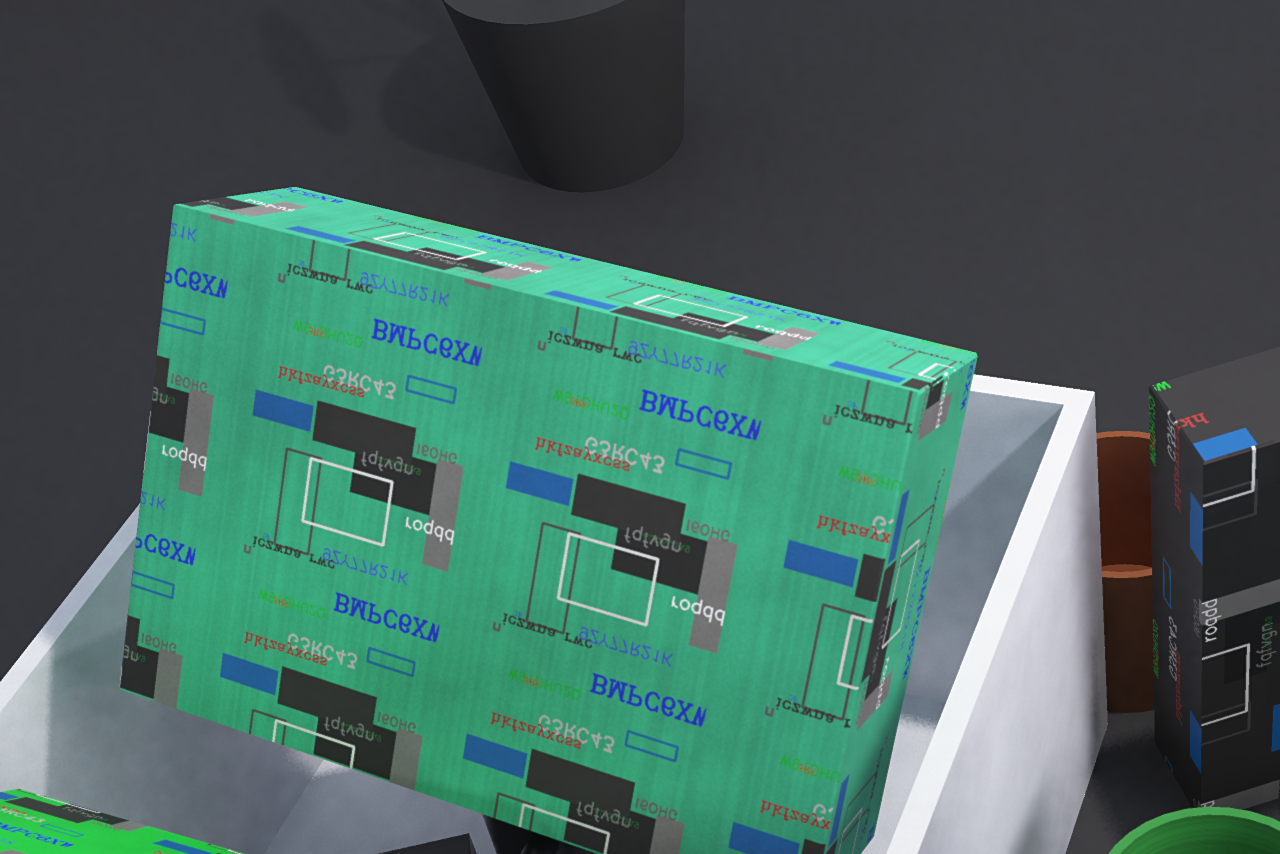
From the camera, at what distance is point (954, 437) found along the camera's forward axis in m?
0.59

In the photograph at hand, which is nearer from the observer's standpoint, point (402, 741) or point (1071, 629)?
point (402, 741)

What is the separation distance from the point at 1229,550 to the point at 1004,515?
8.8 centimetres

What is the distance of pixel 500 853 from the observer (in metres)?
0.73

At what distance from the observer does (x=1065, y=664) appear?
2.315 feet

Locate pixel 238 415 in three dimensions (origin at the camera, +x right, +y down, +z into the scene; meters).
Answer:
(-0.117, -0.003, 0.613)

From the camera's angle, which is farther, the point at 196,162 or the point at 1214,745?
the point at 196,162

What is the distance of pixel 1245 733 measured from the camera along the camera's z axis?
727mm

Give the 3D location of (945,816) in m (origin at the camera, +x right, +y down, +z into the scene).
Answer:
(0.085, 0.108, 0.586)

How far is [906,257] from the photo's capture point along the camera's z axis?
3.351ft

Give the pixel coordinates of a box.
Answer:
(536, 527)

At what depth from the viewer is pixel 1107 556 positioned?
845mm

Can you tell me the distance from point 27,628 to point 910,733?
0.40m

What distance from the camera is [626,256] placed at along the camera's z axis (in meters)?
1.06

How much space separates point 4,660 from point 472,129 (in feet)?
1.34

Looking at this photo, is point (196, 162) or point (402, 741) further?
point (196, 162)

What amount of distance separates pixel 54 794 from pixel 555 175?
50.5 centimetres

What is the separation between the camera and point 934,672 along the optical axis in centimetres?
80.2
